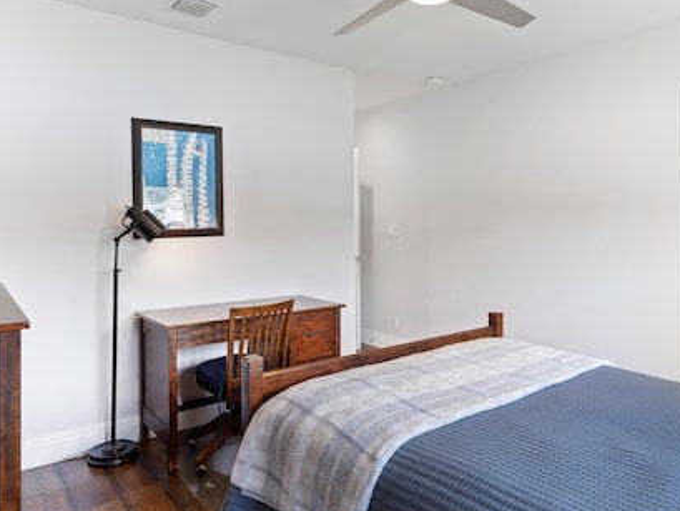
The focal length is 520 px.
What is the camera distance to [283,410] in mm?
1652

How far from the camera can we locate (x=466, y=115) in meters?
4.37

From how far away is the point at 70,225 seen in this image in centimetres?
298

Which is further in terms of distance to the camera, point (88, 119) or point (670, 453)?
point (88, 119)

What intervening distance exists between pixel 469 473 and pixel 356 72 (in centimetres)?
358

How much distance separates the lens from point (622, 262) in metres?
3.39

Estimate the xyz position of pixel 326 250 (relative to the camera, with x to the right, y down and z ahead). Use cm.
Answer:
(-10, -4, 407)

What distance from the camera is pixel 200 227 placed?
11.1 ft

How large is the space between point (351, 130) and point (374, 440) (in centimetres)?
315

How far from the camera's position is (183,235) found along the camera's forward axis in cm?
332

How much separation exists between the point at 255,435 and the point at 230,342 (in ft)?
3.31

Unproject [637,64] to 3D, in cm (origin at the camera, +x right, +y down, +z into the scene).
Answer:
(194, -125, 322)

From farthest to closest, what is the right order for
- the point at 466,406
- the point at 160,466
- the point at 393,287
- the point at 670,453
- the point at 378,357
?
1. the point at 393,287
2. the point at 160,466
3. the point at 378,357
4. the point at 466,406
5. the point at 670,453

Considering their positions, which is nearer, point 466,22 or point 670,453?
point 670,453

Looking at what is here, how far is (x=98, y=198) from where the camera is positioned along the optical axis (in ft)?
10.0

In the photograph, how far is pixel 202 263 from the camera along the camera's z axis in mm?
3430

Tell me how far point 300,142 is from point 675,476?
10.5ft

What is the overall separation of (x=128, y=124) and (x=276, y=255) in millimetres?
1302

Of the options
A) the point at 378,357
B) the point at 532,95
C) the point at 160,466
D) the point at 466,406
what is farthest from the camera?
the point at 532,95

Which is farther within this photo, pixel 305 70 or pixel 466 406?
pixel 305 70

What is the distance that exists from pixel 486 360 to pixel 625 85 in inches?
93.7

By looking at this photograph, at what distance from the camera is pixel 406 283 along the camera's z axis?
5031 millimetres

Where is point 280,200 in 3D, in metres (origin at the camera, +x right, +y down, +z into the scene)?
(-0.43, -0.40, 3.78)
